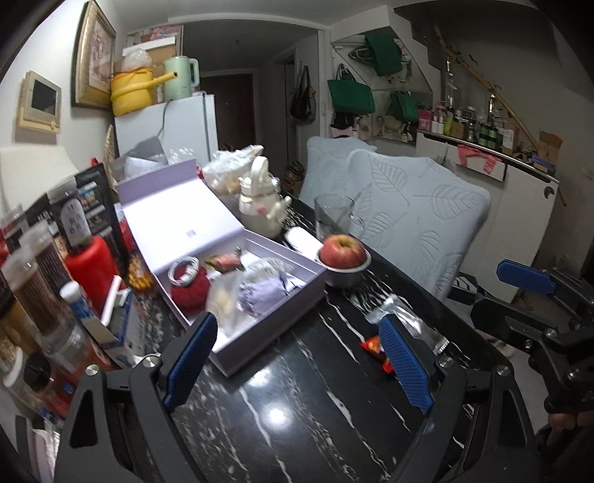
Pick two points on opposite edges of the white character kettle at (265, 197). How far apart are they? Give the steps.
Physical span ~ 11.7 cm
Edge pixels: (240, 186), (287, 206)
Span in pixels = sqrt((287 - 240)**2 + (206 - 186)**2) = 51 px
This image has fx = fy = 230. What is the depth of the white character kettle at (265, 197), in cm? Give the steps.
Depth = focal length * physical span / span in pixels = 230 * 11.7 / 51 = 52.8 cm
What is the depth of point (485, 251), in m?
1.173
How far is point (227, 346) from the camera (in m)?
0.244
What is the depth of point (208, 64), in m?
2.299
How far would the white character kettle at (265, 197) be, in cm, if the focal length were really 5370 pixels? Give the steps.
Depth = focal length * physical span / span in pixels = 5370 * 11.7 / 51 = 1231.9 cm
